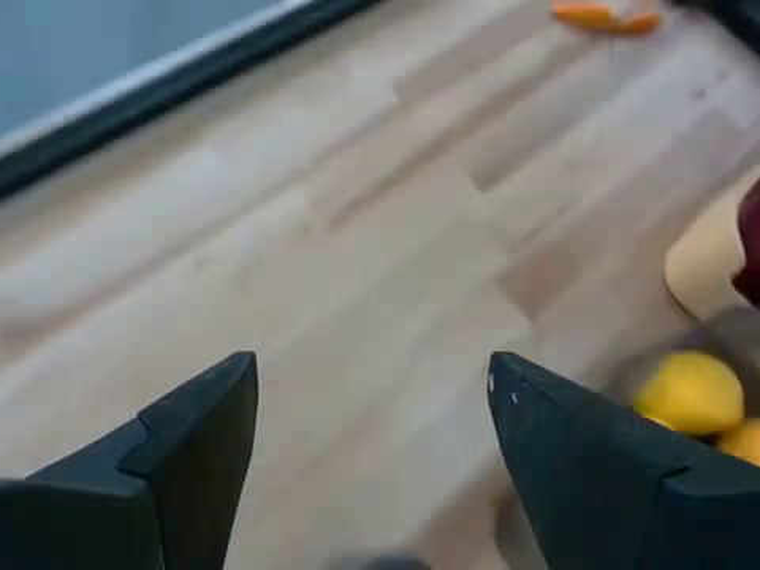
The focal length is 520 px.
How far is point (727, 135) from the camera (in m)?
0.44
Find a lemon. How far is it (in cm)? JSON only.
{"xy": [689, 398], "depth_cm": 29.9}
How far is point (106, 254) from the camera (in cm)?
32.8
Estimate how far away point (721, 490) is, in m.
0.05
